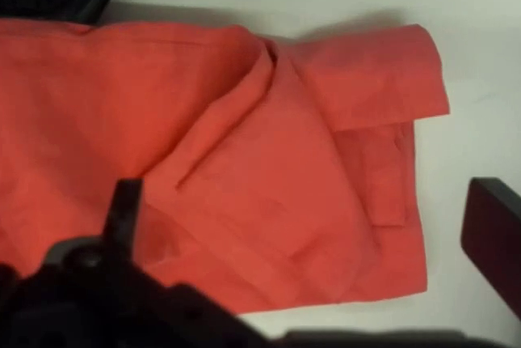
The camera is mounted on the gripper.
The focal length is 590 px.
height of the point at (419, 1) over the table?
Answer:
0.0 cm.
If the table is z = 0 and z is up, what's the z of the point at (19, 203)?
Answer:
5.7 cm.
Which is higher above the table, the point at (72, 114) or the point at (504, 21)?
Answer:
The point at (72, 114).
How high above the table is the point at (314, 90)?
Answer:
2.3 cm.
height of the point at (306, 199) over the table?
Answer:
2.5 cm.
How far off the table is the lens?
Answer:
28.6 cm.
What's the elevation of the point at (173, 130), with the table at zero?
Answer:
2.0 cm.
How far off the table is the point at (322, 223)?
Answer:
2.3 cm.
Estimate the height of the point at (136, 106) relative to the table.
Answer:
2.1 cm.
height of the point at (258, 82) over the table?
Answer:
3.4 cm.
